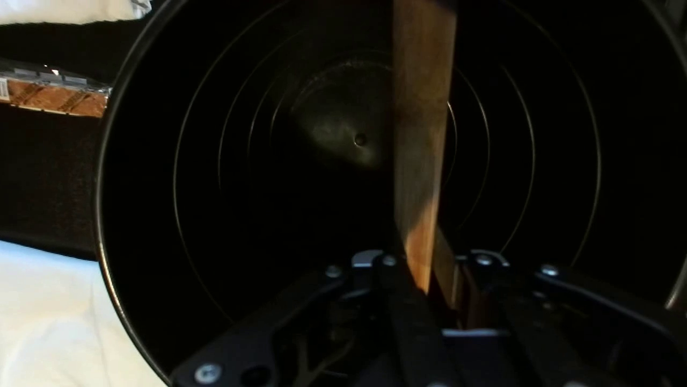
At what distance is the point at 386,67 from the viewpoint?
411 mm

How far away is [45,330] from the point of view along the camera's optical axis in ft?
1.553

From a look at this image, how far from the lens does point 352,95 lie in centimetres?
42.0

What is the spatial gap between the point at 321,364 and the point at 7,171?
1.588ft

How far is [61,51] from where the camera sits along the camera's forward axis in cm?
38.8

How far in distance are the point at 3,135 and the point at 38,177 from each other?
5.3 cm

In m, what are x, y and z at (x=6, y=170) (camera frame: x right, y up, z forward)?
(-0.368, 0.028, 0.427)

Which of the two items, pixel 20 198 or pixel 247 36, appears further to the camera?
pixel 20 198

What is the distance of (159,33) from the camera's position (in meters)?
0.141

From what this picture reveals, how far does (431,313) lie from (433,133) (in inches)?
2.94

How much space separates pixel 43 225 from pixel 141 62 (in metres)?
0.417

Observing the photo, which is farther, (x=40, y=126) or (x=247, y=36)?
(x=40, y=126)

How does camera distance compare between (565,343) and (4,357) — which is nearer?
(565,343)

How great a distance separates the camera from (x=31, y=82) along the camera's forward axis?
38.2 cm

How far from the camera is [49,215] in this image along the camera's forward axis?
0.448 m

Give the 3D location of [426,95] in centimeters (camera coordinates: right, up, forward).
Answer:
(2.9, 3.6, 14.1)

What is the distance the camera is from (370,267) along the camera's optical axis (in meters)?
0.130

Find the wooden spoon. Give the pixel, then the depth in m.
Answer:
(421, 107), 0.143 m
